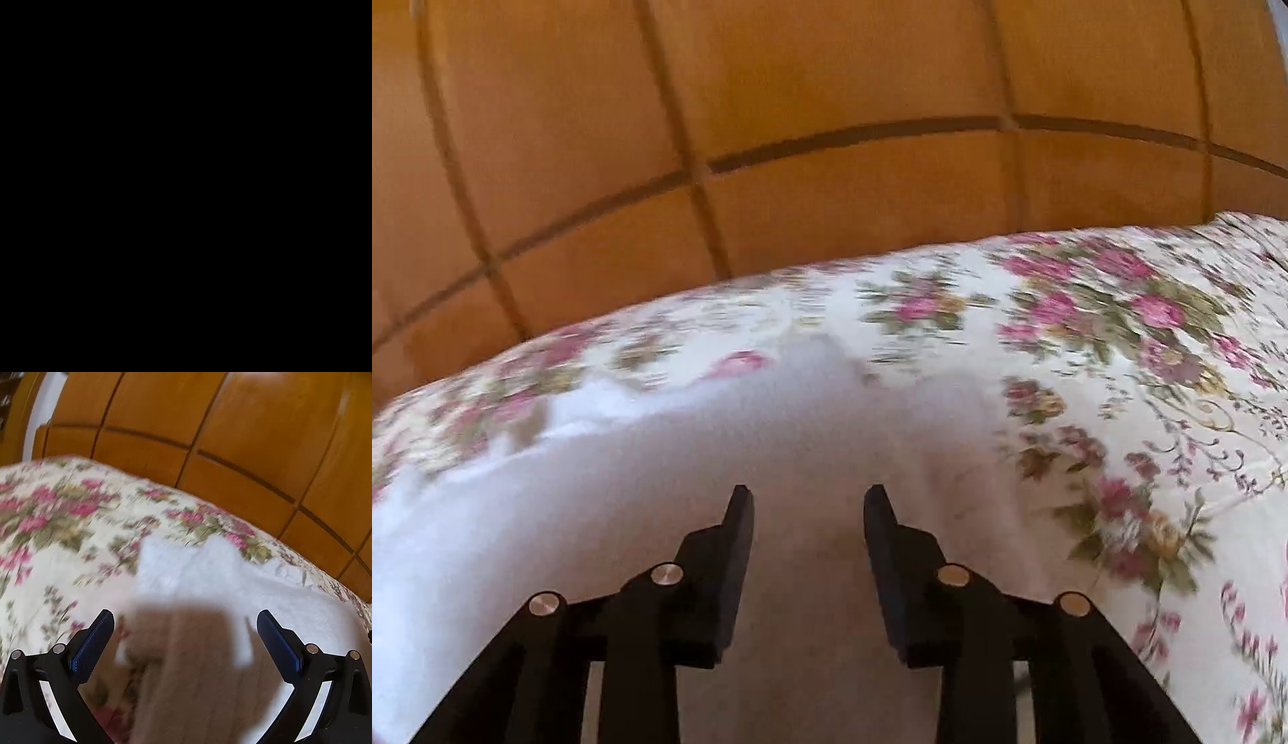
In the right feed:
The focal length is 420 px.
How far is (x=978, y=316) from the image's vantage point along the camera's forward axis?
28.5 cm

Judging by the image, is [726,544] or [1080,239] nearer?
[726,544]

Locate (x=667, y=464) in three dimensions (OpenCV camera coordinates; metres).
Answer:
(-0.075, 0.043, 0.180)

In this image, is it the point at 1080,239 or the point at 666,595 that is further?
the point at 1080,239

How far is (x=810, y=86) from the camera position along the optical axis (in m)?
0.393

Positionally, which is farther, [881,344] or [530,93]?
[530,93]

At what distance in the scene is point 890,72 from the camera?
1.252 feet

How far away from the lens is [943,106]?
0.403 meters

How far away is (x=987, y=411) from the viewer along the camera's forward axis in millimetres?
203

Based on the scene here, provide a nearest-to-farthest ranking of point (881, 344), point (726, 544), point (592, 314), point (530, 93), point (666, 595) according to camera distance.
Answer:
point (666, 595), point (726, 544), point (881, 344), point (530, 93), point (592, 314)

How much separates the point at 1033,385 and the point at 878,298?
153 mm

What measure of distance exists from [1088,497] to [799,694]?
0.136 meters

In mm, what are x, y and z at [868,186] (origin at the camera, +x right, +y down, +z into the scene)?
(48, -223, 463)

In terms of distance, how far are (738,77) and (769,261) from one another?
24.3 centimetres

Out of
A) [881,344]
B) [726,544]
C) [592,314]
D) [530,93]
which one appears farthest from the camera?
[592,314]

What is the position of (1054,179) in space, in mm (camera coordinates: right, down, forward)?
(294, -254, 442)

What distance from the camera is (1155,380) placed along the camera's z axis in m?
0.202

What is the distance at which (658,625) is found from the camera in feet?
0.195

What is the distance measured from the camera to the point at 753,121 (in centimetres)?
41.6

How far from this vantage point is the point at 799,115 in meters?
0.414

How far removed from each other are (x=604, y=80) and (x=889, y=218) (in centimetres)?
41.0

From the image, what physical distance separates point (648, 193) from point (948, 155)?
1.225 ft

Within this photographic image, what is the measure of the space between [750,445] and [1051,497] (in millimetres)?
135
